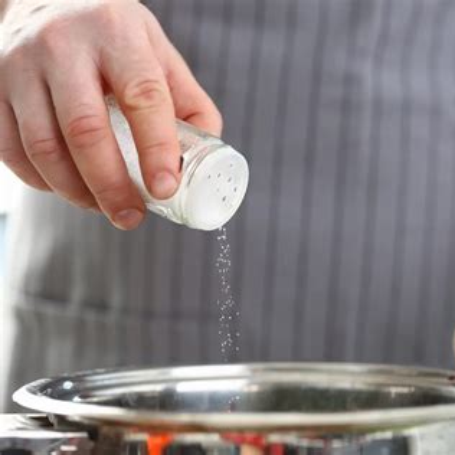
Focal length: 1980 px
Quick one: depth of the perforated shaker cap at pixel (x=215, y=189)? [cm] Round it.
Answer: 94 cm
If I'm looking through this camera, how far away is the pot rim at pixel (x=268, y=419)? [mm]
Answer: 796 mm
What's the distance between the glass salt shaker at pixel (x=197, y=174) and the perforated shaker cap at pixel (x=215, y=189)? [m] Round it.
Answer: 0.02 m
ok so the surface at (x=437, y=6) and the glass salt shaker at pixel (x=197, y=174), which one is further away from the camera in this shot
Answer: the surface at (x=437, y=6)
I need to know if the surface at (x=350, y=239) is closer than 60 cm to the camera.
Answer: no
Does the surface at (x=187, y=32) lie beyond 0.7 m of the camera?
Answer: yes
